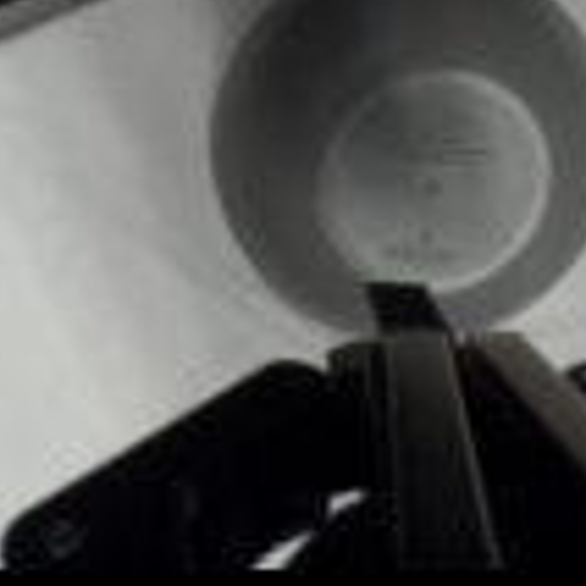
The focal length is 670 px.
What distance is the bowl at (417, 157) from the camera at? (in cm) Approximately 23.9 centimeters
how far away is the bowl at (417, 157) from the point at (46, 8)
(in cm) Approximately 17.5 centimeters
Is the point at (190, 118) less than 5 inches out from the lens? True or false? False
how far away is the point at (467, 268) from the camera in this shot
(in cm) Approximately 25.2 centimeters
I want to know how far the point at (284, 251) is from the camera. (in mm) Approximately 274 millimeters
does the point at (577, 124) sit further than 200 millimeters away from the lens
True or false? True
